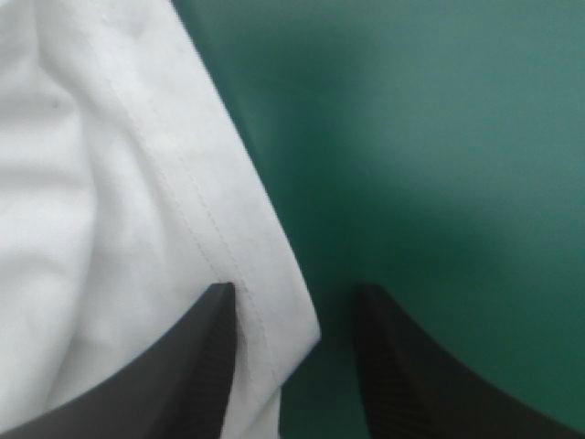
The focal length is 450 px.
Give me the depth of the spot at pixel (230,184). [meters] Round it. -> Somewhere near 0.11 meters.
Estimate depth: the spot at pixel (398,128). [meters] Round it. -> Close to 0.11 meters.
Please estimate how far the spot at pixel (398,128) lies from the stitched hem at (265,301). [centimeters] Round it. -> Around 5 centimeters.
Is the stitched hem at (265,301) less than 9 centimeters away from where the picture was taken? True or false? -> False.
